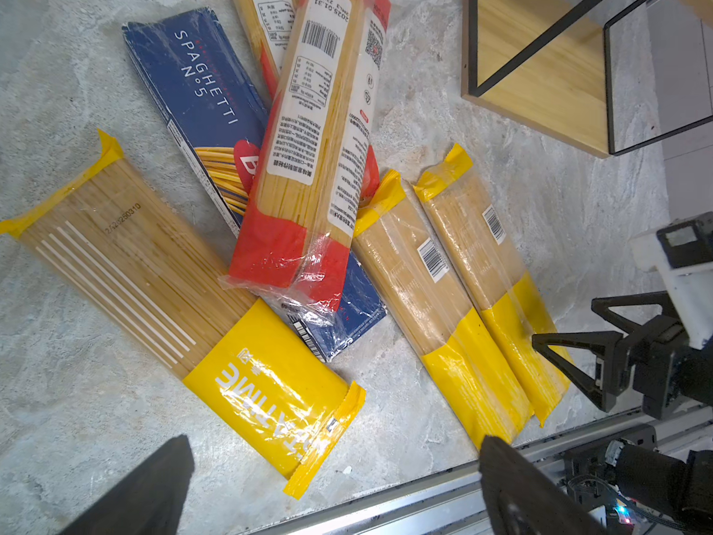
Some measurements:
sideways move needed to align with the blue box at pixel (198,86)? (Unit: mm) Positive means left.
101
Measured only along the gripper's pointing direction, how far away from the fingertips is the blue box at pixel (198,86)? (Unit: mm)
193
